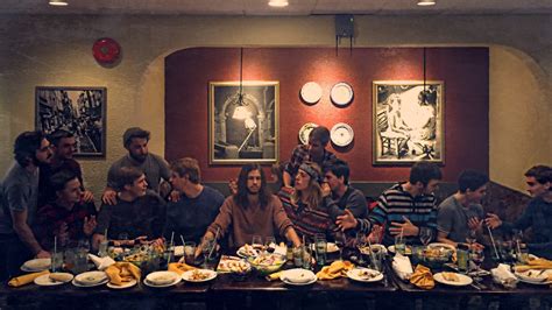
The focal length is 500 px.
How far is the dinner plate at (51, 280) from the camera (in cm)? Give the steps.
Edges: (34, 280), (73, 277)
True span ≈ 19.1 cm
Span in pixels = √((73 − 34)² + (280 − 277)²) = 39 px
Distance from the camera = focal length × true span ÷ span in pixels = 500 × 19.1 ÷ 39 = 244.9 cm
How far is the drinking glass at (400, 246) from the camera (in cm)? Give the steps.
Edges: (400, 234), (400, 254)
True span ≈ 11.3 cm
Span in pixels = 254 − 234 = 20 px
Distance from the camera = focal length × true span ÷ span in pixels = 500 × 11.3 ÷ 20 = 282.5 cm
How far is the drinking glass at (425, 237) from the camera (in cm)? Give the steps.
Edges: (425, 227), (425, 245)
True span ≈ 10.3 cm
Span in pixels = 245 − 227 = 18 px
Distance from the camera = focal length × true span ÷ span in pixels = 500 × 10.3 ÷ 18 = 286.1 cm
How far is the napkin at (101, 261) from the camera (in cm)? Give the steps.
Edges: (89, 258), (115, 262)
True span ≈ 14.1 cm
Span in pixels = √((115 − 89)² + (262 − 258)²) = 26 px
Distance from the camera = focal length × true span ÷ span in pixels = 500 × 14.1 ÷ 26 = 271.2 cm
